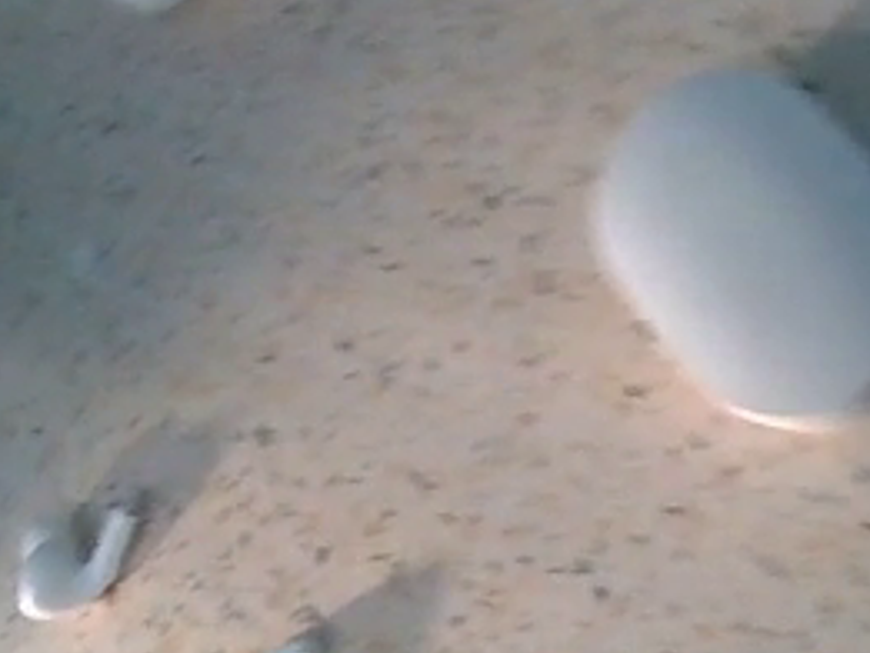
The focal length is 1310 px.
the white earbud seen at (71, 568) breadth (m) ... 0.027
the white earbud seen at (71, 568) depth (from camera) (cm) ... 28.1
